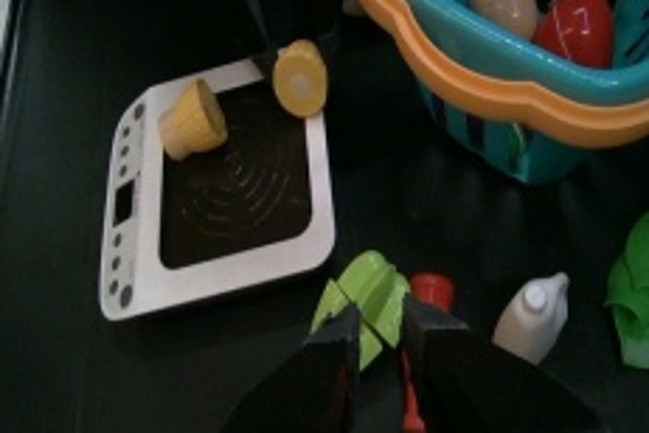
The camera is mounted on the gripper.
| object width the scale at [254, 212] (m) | 0.18 |
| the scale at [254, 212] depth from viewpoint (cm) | 31 |
